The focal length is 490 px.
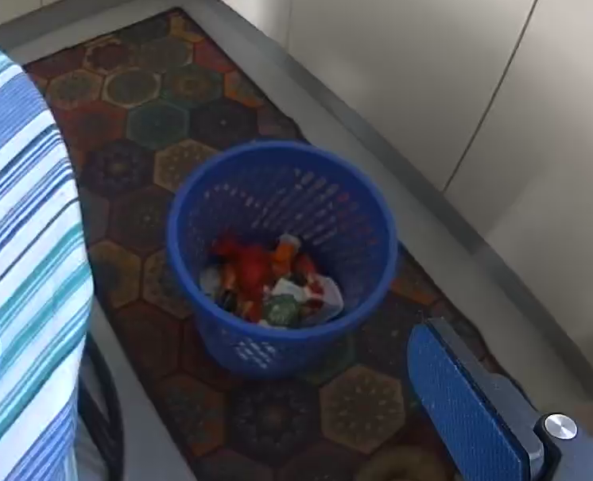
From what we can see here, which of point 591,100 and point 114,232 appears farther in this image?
point 114,232

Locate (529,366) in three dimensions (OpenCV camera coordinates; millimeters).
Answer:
(398, 217, 740)

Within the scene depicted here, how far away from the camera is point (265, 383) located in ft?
2.374

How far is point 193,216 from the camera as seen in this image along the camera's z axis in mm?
585

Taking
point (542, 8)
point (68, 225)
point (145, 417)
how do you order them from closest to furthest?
point (68, 225)
point (542, 8)
point (145, 417)

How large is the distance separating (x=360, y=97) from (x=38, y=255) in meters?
0.680

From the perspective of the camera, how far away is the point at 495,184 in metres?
0.680

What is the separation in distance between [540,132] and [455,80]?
146 mm

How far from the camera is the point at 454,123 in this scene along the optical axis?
26.99 inches

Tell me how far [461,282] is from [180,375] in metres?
0.504

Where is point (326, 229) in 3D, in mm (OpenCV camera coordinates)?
(42, -15, 689)

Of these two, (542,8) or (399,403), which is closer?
(542,8)

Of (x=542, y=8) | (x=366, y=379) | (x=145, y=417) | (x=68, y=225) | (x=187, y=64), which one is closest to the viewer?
(x=68, y=225)

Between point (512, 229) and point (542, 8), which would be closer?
point (542, 8)

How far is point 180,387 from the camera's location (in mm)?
702

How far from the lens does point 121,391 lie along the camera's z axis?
26.85 inches

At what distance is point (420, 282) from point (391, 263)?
33.4 cm

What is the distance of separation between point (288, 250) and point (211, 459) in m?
0.331

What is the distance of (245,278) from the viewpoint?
2.282 ft

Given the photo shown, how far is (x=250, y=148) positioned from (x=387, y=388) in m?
0.437

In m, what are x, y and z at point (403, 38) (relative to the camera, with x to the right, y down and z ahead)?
(0.168, -0.292, 0.670)

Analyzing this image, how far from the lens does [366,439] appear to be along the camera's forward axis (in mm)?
702

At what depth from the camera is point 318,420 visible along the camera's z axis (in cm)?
70.8
